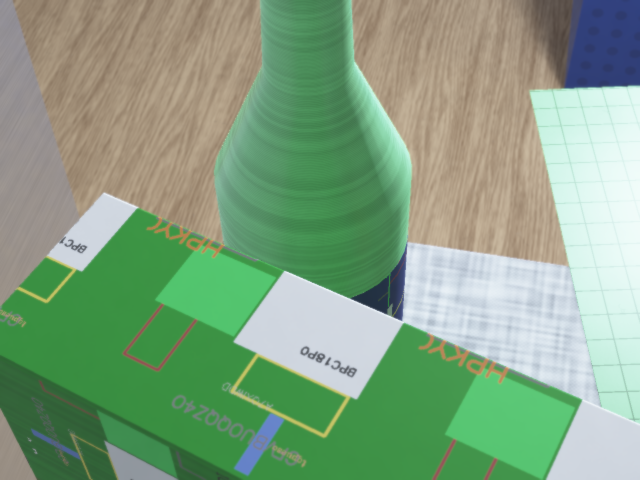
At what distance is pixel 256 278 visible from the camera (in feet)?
0.800

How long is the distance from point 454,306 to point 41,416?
37.0 centimetres

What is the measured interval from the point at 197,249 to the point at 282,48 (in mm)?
112

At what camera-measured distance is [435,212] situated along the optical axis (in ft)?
5.783

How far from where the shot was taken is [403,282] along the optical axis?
44.2 centimetres

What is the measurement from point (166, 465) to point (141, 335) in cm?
2.9

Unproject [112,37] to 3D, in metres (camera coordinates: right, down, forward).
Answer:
(-0.410, -0.400, 2.071)

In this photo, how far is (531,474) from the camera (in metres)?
0.211

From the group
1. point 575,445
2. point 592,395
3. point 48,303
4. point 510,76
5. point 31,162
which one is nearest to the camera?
point 575,445

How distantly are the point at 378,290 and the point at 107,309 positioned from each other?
190 mm

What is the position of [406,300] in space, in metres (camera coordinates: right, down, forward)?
(0.049, 0.034, 0.591)

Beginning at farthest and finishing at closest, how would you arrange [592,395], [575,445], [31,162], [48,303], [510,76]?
[510,76]
[31,162]
[592,395]
[48,303]
[575,445]

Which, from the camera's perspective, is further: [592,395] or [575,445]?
[592,395]

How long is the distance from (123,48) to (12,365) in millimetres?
1889

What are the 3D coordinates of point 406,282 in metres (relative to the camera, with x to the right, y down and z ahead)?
(0.049, 0.024, 0.600)

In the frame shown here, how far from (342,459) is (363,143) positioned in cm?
17.4

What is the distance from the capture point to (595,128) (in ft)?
2.209

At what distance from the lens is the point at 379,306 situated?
1.395 ft

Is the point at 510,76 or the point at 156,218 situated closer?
the point at 156,218

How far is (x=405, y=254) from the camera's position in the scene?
0.429 meters

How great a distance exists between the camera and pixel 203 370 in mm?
228

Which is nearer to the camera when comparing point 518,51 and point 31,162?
point 31,162

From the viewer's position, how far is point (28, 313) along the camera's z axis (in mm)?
239
